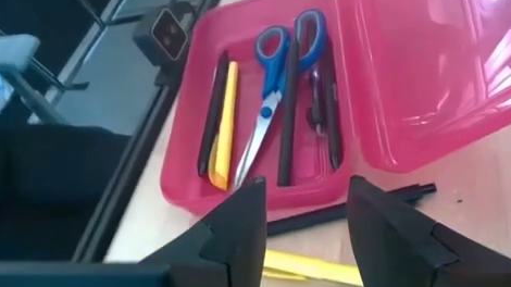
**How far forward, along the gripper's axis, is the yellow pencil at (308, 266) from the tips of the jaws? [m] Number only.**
0.072

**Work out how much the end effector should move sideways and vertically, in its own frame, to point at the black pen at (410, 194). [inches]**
2.9 to the right; 2.2 down

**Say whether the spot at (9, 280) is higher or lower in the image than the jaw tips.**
lower

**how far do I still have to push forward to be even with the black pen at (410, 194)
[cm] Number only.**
9.9

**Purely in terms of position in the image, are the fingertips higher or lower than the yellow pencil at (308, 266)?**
higher

